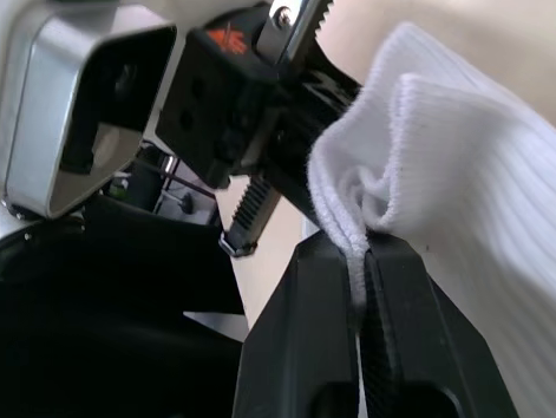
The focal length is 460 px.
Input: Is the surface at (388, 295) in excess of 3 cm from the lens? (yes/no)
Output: Yes.
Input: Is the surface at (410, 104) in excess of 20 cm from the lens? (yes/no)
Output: No.
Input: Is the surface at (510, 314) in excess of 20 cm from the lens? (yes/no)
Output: No.
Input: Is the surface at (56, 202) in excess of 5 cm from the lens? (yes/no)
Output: Yes.
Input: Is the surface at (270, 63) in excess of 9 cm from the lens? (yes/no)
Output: Yes.
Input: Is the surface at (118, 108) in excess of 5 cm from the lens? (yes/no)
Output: Yes.
